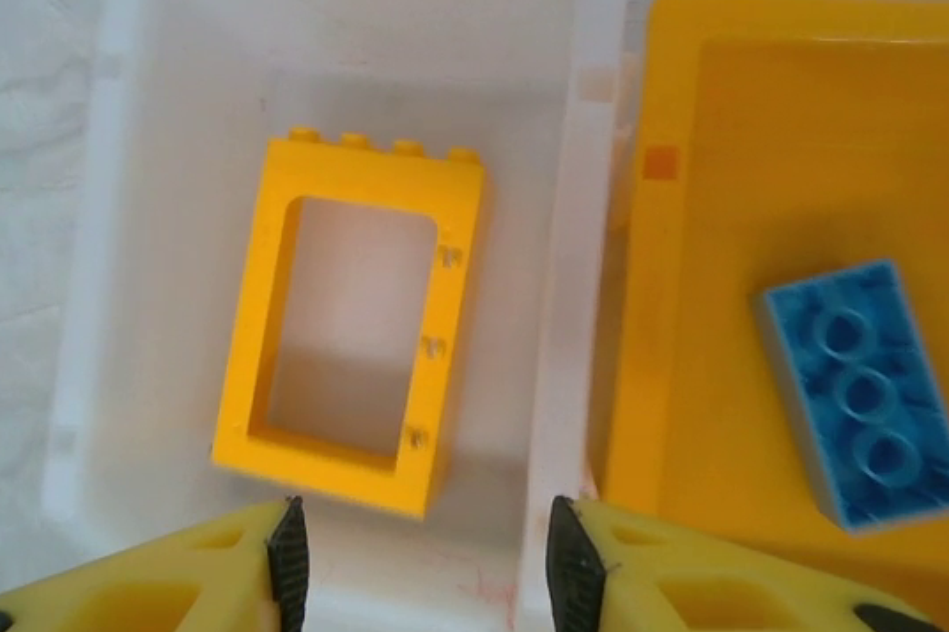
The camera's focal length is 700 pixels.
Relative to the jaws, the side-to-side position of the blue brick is twelve centimetres right.
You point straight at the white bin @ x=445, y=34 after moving one centimetre right and five centimetres up.
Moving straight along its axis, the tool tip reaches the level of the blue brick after seven centimetres.
